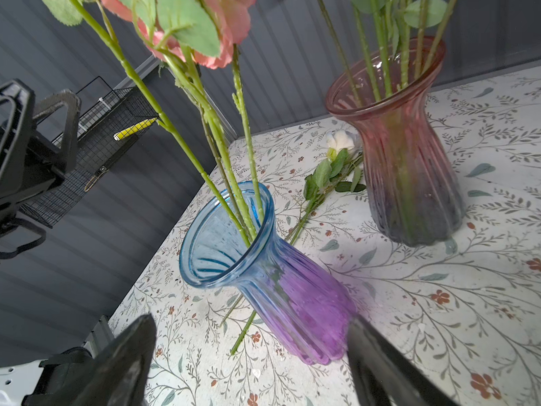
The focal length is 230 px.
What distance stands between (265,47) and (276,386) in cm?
68.6

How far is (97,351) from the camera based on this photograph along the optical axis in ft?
1.826

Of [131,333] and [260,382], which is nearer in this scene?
[131,333]

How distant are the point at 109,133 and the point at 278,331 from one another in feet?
2.252

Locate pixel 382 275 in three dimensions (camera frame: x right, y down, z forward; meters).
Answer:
(0.149, 0.091, 0.324)

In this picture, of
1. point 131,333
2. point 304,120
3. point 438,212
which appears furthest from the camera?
point 304,120

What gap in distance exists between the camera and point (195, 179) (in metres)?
0.859

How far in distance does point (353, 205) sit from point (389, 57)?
23.7cm

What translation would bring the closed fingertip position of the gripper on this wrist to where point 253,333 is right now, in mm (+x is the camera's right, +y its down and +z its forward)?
(-20, 147, 274)

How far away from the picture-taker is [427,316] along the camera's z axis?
10.82 inches

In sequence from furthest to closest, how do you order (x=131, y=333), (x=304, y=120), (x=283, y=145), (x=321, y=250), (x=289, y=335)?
1. (x=304, y=120)
2. (x=283, y=145)
3. (x=321, y=250)
4. (x=289, y=335)
5. (x=131, y=333)

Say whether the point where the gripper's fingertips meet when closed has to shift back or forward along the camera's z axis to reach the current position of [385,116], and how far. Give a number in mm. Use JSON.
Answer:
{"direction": "forward", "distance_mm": 109}

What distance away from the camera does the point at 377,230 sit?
1.204 ft

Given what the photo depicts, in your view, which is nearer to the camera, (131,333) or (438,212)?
(131,333)

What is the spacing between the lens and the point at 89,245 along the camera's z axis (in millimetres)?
615

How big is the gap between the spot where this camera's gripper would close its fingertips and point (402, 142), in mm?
218

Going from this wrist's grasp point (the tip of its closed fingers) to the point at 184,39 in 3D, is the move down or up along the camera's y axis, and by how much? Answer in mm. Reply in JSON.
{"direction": "up", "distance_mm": 124}

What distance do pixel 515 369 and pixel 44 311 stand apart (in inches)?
34.70

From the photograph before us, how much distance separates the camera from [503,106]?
0.384 metres

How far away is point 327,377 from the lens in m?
0.287

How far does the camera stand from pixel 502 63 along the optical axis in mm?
447

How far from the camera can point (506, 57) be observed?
1.439 ft

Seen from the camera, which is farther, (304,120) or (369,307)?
(304,120)

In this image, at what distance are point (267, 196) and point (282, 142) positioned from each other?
1.721ft

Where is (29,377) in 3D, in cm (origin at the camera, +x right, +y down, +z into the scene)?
(-37.2, 25.3, 32.3)

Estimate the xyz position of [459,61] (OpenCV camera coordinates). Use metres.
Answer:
(0.362, -0.256, 0.469)

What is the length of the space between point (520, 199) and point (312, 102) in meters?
0.496
